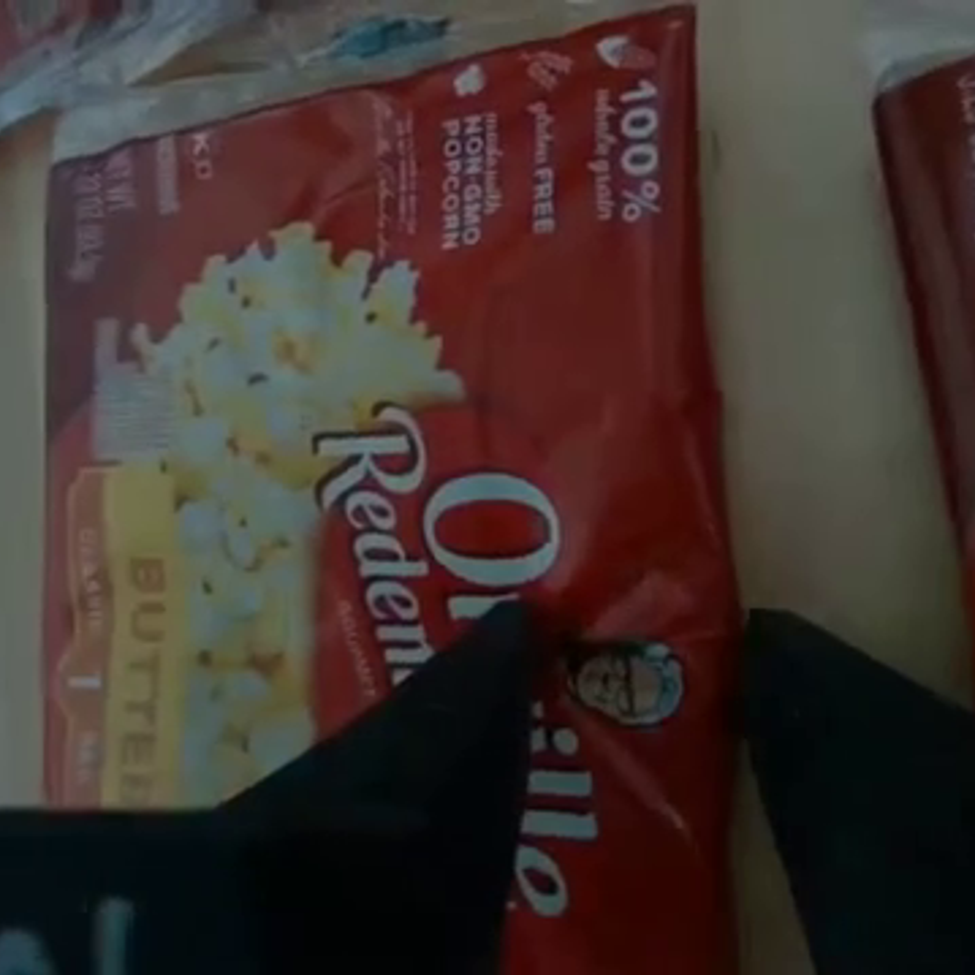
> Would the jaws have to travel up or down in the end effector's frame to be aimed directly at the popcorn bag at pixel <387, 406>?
Up
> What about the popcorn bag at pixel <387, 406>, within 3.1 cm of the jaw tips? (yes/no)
No
